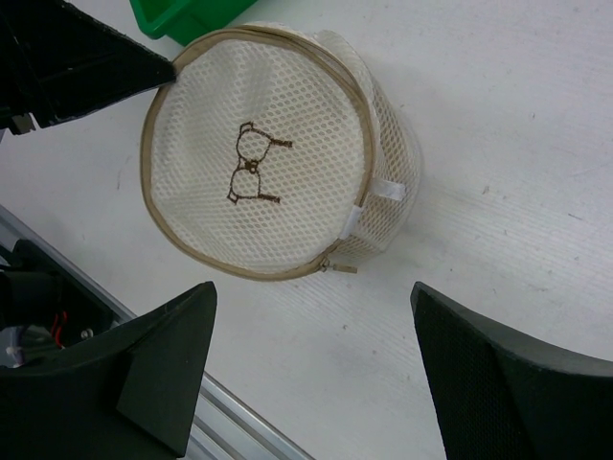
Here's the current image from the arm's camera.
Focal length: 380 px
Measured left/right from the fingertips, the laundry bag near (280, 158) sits 21 mm left.
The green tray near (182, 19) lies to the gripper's left.
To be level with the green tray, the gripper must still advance 317 mm.
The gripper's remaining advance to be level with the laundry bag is 118 mm.
